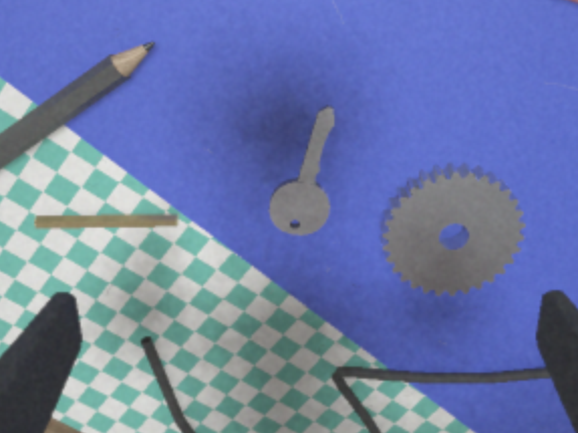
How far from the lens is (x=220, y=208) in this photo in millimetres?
245

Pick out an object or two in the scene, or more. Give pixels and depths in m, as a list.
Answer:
- pencil [3,150]: 0.221 m
- gear [442,206]: 0.235 m
- key [305,188]: 0.236 m

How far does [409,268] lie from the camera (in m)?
0.249

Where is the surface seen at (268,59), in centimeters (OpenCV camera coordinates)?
(-0.7, -5.6, 21.4)

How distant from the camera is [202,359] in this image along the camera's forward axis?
283mm

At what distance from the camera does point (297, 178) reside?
23.8cm

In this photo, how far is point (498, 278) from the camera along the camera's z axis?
10.35 inches

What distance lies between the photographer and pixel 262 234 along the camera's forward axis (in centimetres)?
25.1

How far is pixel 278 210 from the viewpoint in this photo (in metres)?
0.241

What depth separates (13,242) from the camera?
252 mm
